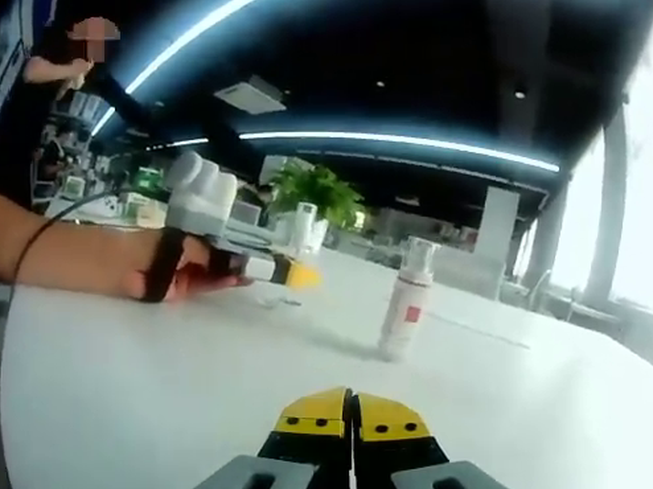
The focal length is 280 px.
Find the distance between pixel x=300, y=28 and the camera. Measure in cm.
Around 222.5 cm.

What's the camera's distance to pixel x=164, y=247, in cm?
Around 23.8 cm.

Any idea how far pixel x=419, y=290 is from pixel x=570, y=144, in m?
~3.893 m

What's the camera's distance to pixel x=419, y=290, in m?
Roughly 0.249 m.

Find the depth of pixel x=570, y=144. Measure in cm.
Roughly 239.0 cm.

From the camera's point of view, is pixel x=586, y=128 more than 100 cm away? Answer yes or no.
Yes.

